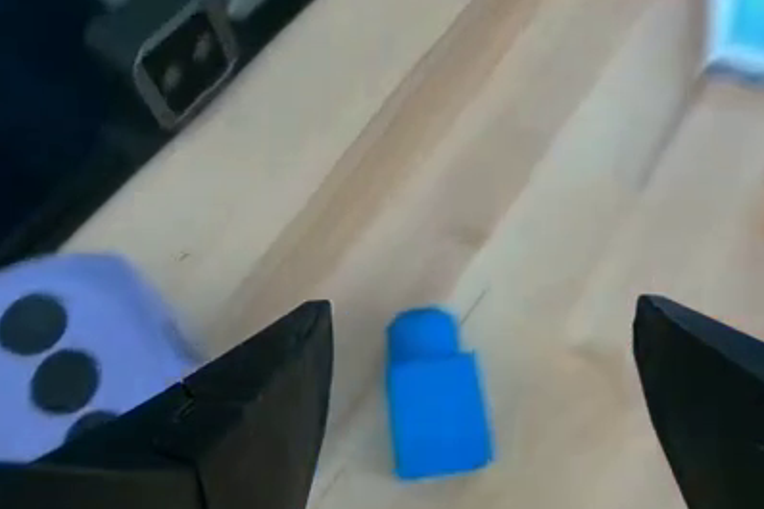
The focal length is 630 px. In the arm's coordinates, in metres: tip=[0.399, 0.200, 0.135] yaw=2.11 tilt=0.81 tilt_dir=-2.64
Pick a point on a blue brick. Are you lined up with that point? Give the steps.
Blue brick: pixel (440, 394)
Going straight down, the gripper lands at: (457, 430)
Error right in the picture ≈ -0.006 m
Error up in the picture ≈ 0.012 m
Picture right, in the arm's axes = (cos(yaw), sin(yaw)) = (cos(2.11), sin(2.11)) = (-0.513, 0.858)
Picture up, in the arm's axes = (-sin(yaw), cos(yaw)) = (-0.858, -0.513)
Move = error right · picture right + error up · picture up = -0.006 · (-0.513, 0.858) + 0.012 · (-0.858, -0.513) = (-0.007, -0.011) m
New position = tip + move = (0.399, 0.200) + (-0.007, -0.011) = (0.392, 0.189) m
Length of the move = √((-0.007)² + (-0.011)²) = 0.013 m
Lined up (within 0.02 m)? 0.013 < 0.02, so yes
